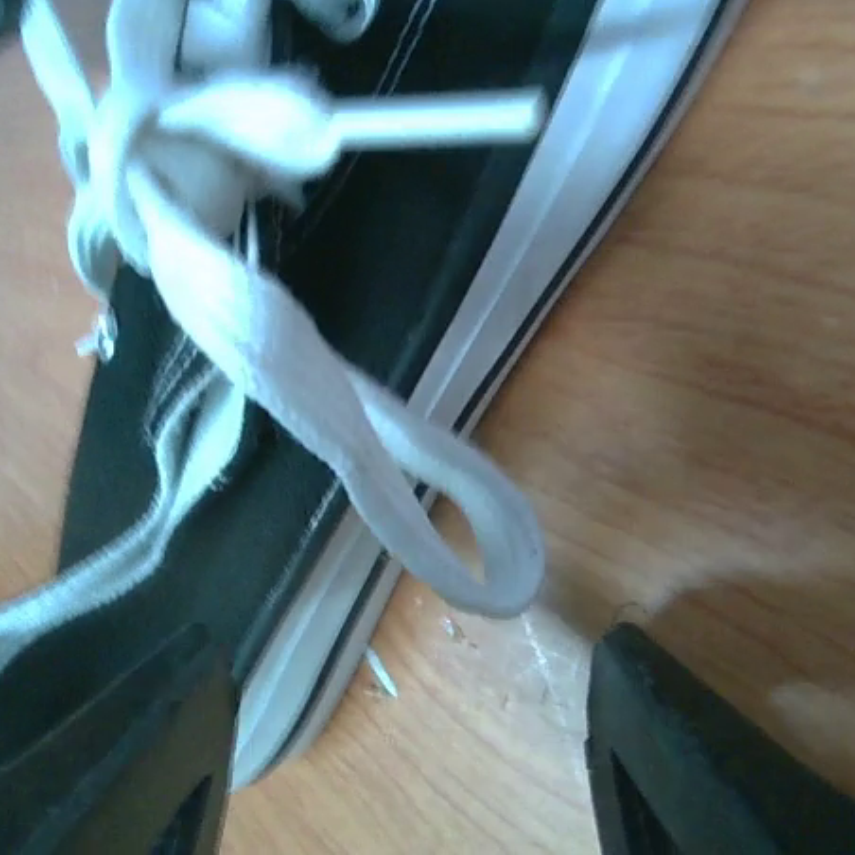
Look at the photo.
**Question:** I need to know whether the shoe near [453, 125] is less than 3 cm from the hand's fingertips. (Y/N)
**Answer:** N

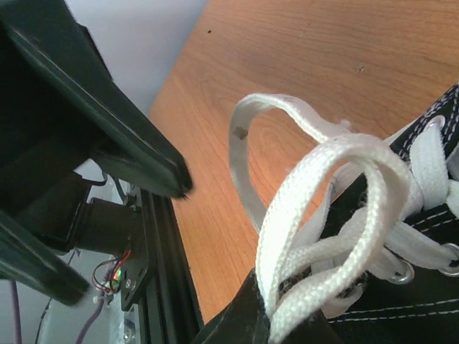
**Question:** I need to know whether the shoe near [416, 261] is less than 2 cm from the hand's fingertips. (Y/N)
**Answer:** N

